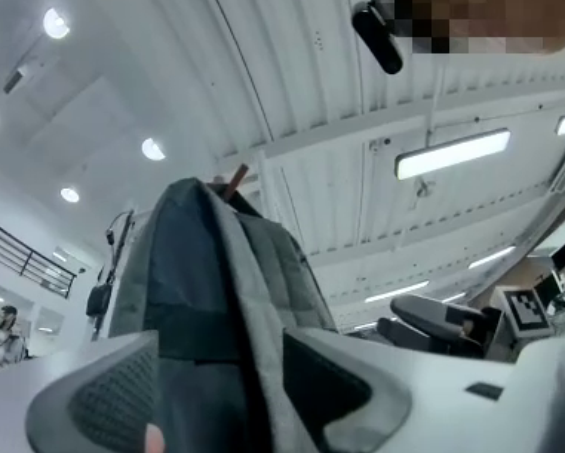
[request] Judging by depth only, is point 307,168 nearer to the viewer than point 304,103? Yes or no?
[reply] No
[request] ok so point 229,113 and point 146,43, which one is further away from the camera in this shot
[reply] Point 229,113
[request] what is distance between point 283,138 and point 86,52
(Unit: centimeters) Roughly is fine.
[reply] 134 centimetres
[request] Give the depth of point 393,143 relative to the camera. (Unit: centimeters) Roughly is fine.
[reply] 175 centimetres
